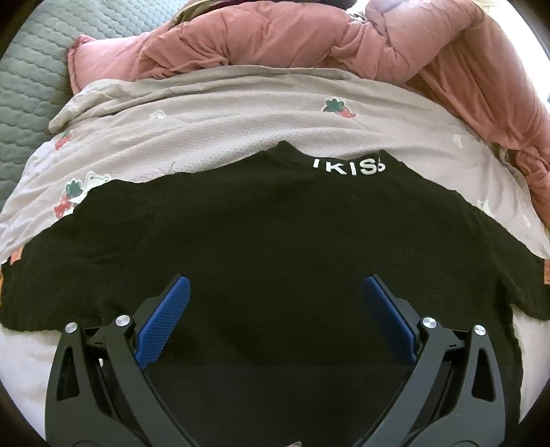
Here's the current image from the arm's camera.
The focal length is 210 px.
distant one of point (135, 302), point (363, 380) = point (135, 302)
camera depth of the patterned blanket seen at (240, 117) (centimetres) = 26.4
point (432, 183) camera depth (centimetres) = 22.1
point (210, 361) camera distance (centimetres) = 10.6
depth of point (105, 217) (centimetres) = 15.6
distance between the patterned blanket seen at (240, 117) and point (363, 380) (centimetres) = 31.2
